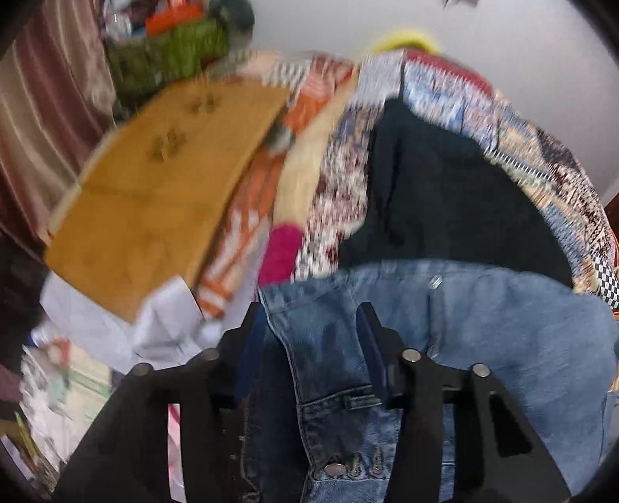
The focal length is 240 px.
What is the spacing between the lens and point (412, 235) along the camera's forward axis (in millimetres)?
198

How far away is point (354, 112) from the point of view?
1.164ft

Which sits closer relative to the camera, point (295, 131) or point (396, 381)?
point (396, 381)

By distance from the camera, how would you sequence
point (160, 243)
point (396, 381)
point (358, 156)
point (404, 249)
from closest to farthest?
point (396, 381), point (404, 249), point (160, 243), point (358, 156)

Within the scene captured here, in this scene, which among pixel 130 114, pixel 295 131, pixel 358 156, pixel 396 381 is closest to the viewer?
pixel 396 381

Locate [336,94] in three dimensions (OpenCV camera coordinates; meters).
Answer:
(0.060, -0.351, 0.460)

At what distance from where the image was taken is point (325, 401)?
13.8cm

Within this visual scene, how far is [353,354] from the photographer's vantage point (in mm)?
155

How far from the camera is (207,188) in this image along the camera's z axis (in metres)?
0.291

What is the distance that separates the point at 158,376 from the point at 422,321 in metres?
0.161

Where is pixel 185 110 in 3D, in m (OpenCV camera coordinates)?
(-0.246, -0.279, 0.378)

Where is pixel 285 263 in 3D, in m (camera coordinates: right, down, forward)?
(-0.020, 0.010, 0.204)

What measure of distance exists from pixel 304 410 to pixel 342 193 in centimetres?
21.8

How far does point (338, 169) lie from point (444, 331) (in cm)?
22.3

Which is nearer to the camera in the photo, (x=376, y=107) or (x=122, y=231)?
(x=122, y=231)

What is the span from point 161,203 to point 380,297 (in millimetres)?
288

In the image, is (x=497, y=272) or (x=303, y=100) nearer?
(x=497, y=272)

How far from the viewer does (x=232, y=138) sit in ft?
1.109

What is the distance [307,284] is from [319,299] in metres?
0.017

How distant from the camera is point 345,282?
0.176m

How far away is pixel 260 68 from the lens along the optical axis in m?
0.534

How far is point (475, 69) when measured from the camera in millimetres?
771

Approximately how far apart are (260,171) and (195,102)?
9.71 inches
